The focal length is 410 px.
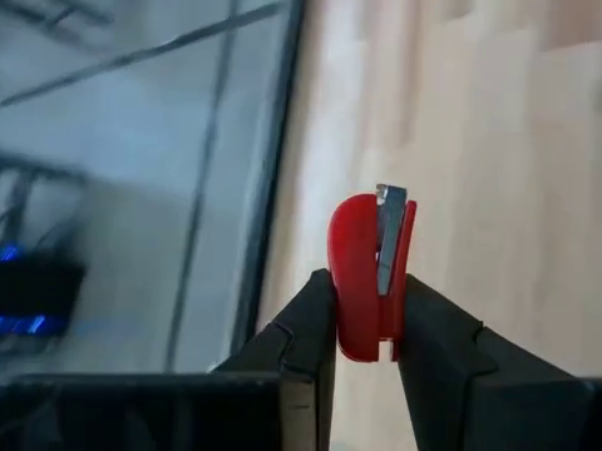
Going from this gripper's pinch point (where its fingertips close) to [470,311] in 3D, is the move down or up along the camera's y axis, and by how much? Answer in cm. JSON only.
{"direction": "down", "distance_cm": 4.3}

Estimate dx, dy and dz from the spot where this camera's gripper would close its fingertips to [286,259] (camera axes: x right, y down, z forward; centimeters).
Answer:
(-3.1, 1.4, 29.8)

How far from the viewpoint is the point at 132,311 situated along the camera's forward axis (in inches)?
83.66

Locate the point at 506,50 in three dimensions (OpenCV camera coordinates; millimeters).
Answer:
(160, -136, 304)

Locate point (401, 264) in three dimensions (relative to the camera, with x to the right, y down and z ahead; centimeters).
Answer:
(2.3, 0.9, 9.0)

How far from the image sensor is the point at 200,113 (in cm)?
209.3

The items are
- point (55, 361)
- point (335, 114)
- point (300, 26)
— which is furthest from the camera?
point (55, 361)

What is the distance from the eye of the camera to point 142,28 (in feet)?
8.788

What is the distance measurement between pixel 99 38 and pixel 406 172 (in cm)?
337.5

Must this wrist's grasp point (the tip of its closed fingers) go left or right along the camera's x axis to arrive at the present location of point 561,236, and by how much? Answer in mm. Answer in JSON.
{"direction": "right", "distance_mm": 156}

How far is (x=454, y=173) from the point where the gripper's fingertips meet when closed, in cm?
23.8

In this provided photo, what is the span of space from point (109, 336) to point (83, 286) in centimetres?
45.0

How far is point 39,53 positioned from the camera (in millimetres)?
3551

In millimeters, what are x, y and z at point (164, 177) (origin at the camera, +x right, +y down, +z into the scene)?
(-707, -253, 2178)

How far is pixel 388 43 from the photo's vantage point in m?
0.377

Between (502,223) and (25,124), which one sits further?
(25,124)

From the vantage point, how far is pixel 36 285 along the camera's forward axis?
7.504 feet

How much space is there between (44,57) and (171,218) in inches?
98.07

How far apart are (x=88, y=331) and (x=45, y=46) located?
255.9 cm

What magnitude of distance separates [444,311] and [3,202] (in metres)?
3.064

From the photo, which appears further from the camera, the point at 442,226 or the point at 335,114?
the point at 335,114

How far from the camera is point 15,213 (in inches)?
101.64

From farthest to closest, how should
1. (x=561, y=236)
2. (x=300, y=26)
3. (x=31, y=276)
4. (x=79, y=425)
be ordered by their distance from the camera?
(x=31, y=276) > (x=300, y=26) > (x=561, y=236) > (x=79, y=425)

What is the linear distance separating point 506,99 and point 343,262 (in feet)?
0.898

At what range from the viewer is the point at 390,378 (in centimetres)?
31.6

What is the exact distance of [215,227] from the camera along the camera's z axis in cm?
184.8

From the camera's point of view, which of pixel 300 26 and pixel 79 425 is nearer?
pixel 79 425
